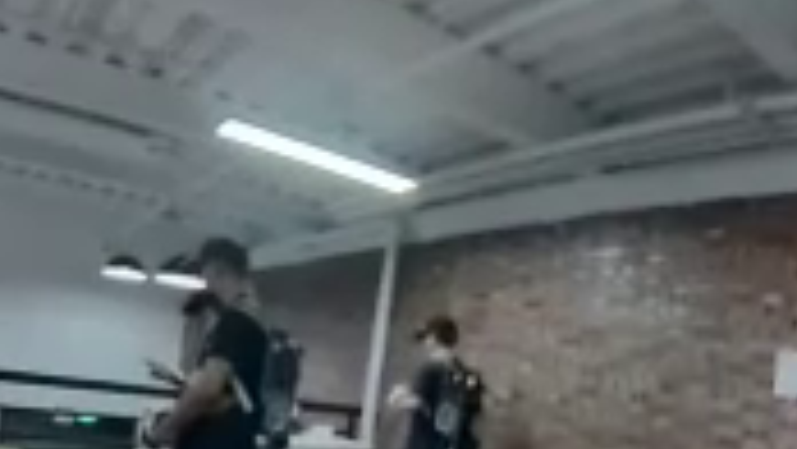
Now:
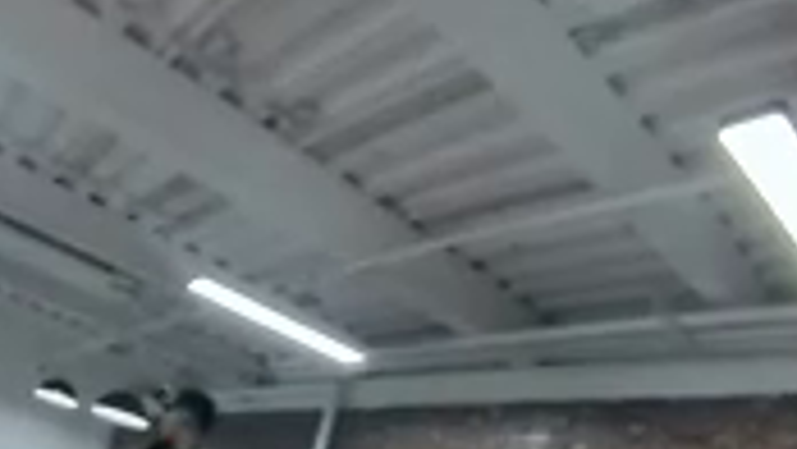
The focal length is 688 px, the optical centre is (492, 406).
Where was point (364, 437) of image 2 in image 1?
[427, 270]
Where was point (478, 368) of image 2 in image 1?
[540, 183]
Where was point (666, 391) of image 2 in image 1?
[747, 188]
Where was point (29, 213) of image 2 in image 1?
[50, 88]
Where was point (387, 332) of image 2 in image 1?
[440, 155]
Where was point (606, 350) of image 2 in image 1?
[677, 147]
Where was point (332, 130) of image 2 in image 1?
out of view
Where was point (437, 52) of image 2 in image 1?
out of view
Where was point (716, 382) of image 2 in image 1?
out of view
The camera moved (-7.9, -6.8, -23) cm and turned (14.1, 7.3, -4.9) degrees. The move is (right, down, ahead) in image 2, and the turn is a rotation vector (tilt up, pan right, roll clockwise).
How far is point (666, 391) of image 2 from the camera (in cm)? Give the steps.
Same point in image 1: (747, 188)
Lens distortion: too large to triangulate
Depth ~ 372.6 cm
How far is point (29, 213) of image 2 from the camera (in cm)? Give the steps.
Same point in image 1: (50, 88)
Lens distortion: too large to triangulate
Depth ~ 371.1 cm
